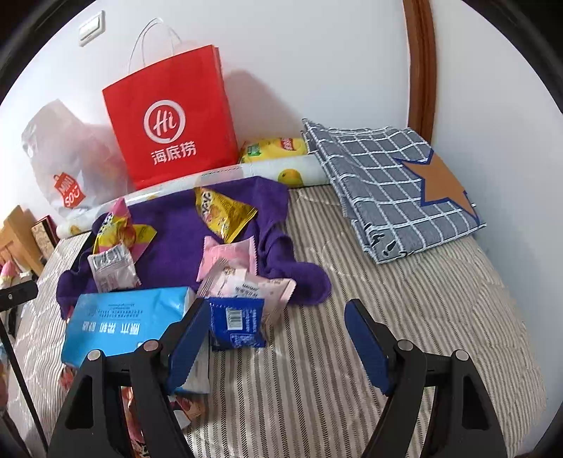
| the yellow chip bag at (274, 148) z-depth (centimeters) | 41 |
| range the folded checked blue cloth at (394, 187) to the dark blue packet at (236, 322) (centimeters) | 30 |
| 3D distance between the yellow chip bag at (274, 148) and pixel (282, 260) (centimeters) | 29 |
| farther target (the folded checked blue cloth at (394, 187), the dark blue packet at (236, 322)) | folded checked blue cloth |
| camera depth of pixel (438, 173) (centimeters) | 31 |
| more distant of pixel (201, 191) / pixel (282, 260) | pixel (201, 191) |
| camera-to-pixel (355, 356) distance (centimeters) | 17 |
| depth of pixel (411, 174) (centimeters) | 32 |
